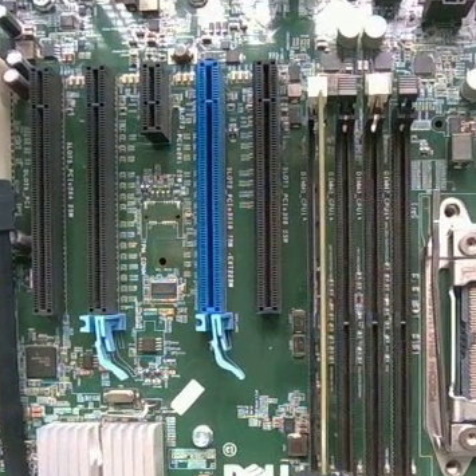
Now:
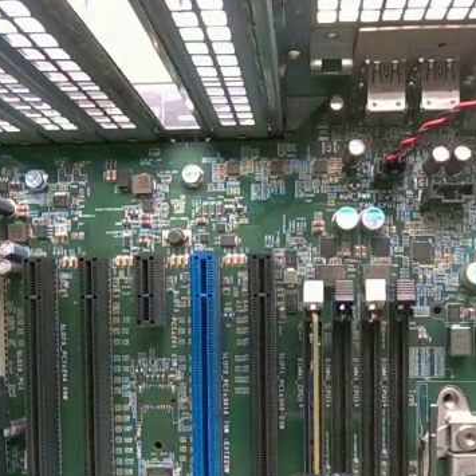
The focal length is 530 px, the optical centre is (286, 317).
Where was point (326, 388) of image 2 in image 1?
[329, 201]
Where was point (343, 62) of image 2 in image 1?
out of view
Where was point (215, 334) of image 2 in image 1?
[220, 146]
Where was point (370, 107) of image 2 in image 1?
out of view
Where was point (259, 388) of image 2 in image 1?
[263, 198]
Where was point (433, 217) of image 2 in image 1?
[434, 32]
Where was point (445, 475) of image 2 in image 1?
[448, 284]
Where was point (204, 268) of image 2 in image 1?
[209, 75]
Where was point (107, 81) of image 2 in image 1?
out of view
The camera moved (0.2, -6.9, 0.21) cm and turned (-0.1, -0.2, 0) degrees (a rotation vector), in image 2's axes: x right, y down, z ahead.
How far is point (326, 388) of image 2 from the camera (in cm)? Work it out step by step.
In image 1: (329, 201)
Lens distortion: small
Without the rotation = (329, 201) rotated by (0.1, 0.2, 0) degrees = (331, 200)
Disparity in y = 200 - 388 = -188 px
Pixels from centre = 200 - 317 = -117 px
Depth = (focal length × move down - pixels from centre × move ahead) / disparity = (530 × (-6.9) - (-117) × 0.21) / (-188) = (-3657 - (-24.57)) / (-188) = -3632.43 / (-188) = 19.3 cm
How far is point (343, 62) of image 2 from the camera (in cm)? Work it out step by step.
In image 1: out of view, so can't triangulate
Depth ≈ 16.4 cm
